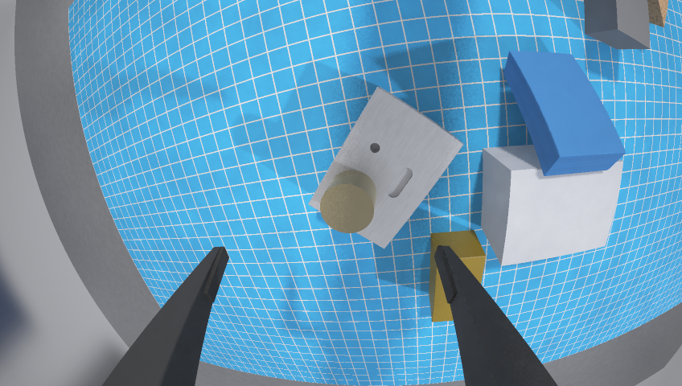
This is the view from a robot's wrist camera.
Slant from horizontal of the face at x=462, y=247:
90°
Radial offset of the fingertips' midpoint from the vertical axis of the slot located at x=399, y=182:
0.03 metres
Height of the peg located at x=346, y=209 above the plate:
0.03 metres
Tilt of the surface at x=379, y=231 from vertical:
90°
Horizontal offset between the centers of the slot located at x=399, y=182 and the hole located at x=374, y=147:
0.03 metres
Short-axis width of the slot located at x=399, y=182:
0.01 metres
